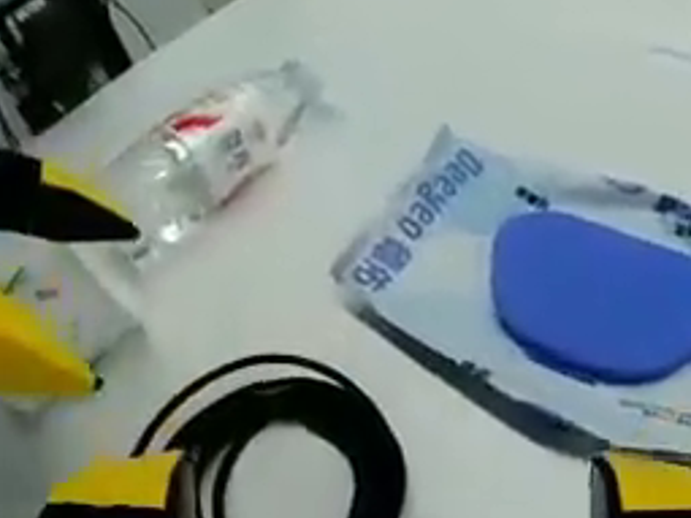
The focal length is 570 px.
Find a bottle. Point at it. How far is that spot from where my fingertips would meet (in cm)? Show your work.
Where the fingertips would meet: pixel (425, 440), depth ~ 12.8 cm
Bottle: pixel (196, 161), depth ~ 30.9 cm
Ahead = object depth - fingertip depth = 30.9 - 12.8 = 18.1 cm
Right of the fingertips ~ -11.3 cm
Down from the fingertips ~ -8.1 cm
Total distance = sqrt(ahead**2 + right**2 + down**2) = sqrt(18.1**2 + (-11.3)**2 + (-8.1)**2) = 22.8 cm
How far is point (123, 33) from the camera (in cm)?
172.3
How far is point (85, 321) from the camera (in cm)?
23.7
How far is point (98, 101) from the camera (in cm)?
50.9
